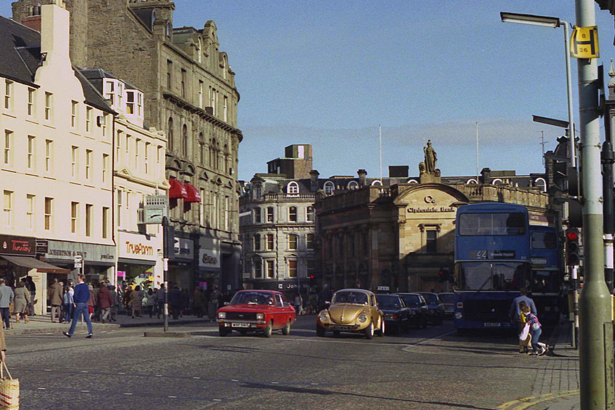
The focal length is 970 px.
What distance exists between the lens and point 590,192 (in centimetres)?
845

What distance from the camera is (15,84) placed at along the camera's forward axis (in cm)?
4460

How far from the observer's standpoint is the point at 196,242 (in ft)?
223

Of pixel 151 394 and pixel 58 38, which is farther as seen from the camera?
pixel 58 38

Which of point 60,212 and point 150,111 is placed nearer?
point 60,212

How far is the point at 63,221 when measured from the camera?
48.9 meters

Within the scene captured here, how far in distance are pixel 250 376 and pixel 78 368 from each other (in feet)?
10.4

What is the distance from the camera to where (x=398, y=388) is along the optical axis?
1546 centimetres

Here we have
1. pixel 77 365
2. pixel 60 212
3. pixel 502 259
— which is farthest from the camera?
pixel 60 212

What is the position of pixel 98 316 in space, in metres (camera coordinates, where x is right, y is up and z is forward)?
(-9.25, -4.95, 42.73)

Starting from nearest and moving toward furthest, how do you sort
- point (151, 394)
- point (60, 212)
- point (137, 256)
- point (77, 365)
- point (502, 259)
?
point (151, 394) < point (77, 365) < point (502, 259) < point (60, 212) < point (137, 256)

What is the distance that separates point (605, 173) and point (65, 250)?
36042 millimetres

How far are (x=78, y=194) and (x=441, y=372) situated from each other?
35278 millimetres

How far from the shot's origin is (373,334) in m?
31.7

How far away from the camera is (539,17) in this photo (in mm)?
18330

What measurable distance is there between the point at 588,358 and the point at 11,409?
527 cm

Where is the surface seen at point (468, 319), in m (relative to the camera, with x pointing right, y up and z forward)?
(5.83, -4.13, 35.08)

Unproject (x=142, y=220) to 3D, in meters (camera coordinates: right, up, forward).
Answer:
(-10.08, -0.91, 58.73)

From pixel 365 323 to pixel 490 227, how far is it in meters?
7.10

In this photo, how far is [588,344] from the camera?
8.00 meters

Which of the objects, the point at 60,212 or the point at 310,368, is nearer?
the point at 310,368

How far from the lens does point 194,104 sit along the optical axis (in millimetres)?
69036

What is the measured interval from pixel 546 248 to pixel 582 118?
35.0 m
